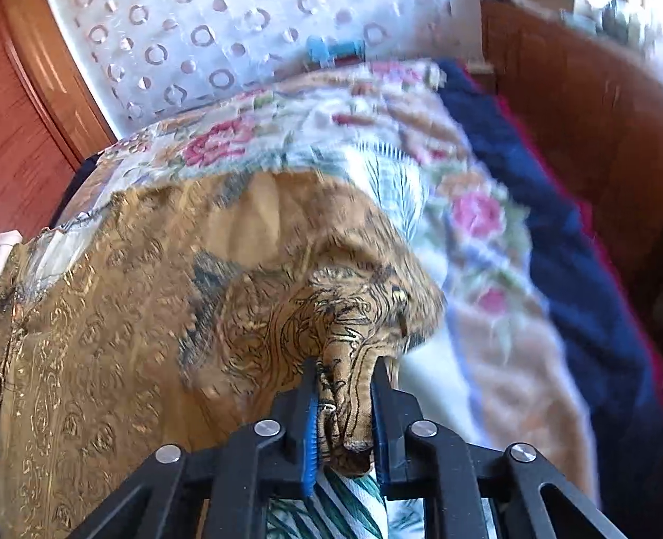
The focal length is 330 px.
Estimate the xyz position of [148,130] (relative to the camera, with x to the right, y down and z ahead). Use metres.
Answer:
(-0.798, -0.611, 1.196)

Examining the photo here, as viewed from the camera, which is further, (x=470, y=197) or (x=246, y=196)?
(x=470, y=197)

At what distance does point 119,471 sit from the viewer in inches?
6.41

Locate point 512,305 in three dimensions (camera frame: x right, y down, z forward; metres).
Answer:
(0.283, 0.053, 0.460)

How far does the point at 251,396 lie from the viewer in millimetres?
172

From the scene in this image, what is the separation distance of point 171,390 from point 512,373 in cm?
42.1

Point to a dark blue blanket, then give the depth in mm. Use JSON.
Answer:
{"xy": [558, 219], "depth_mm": 525}

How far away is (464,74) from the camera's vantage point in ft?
3.269

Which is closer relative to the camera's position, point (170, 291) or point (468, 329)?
point (170, 291)

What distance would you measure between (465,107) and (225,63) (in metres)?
1.451

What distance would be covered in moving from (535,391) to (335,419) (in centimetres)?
41.2

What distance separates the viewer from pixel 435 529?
45 millimetres

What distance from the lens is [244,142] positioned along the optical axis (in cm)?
93.8

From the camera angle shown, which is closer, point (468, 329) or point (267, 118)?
point (468, 329)

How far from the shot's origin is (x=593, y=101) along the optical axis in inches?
30.84

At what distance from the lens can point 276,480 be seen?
6.3 centimetres

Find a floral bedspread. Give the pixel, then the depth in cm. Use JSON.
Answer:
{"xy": [479, 219], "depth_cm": 57.7}

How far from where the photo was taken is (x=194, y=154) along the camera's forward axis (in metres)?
0.975

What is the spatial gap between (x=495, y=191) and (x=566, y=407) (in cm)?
44.6
